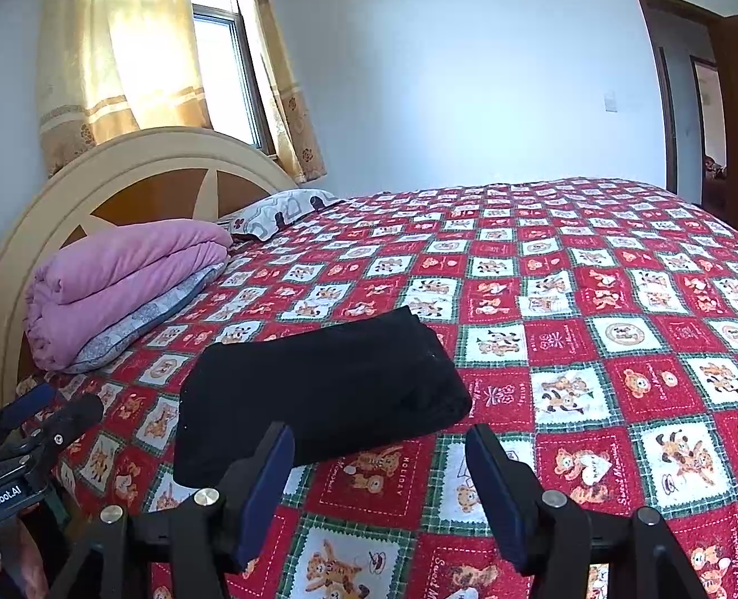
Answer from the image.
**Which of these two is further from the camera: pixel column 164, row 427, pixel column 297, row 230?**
pixel column 297, row 230

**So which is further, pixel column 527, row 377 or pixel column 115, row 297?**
pixel column 115, row 297

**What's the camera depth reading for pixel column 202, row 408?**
approximately 0.302 meters

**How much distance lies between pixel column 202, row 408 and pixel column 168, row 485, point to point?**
approximately 0.101 meters

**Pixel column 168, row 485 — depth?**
approximately 0.283 meters

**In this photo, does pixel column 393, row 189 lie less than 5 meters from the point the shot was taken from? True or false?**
true

